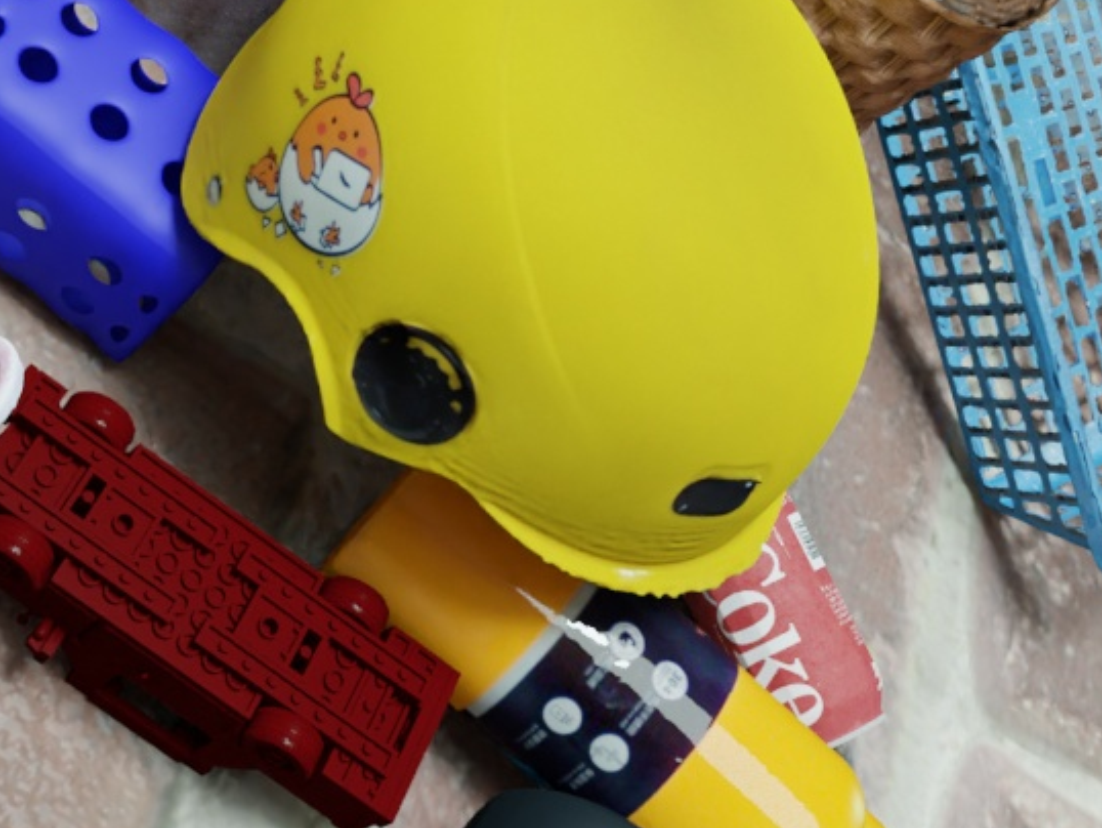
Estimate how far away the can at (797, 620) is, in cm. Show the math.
Opposite edges: (740, 573), (879, 719)
True size ≈ 7.6 cm
Apparent size = √((879 - 740)² + (719 - 573)²) = 202 px
Focal length ≈ 1880 px
Distance = focal length × true size / apparent size = 1880 × 7.6 / 202 = 70.7 cm
